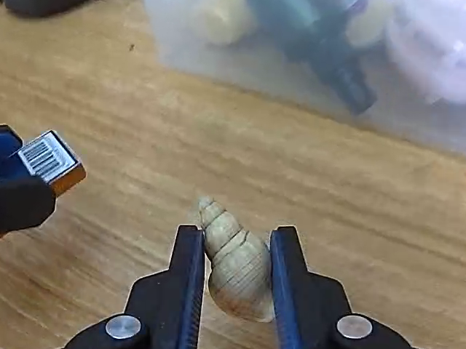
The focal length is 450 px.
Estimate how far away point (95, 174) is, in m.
0.20
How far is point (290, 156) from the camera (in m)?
0.20
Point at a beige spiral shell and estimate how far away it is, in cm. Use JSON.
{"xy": [236, 266], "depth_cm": 11.4}
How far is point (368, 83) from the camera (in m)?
0.19
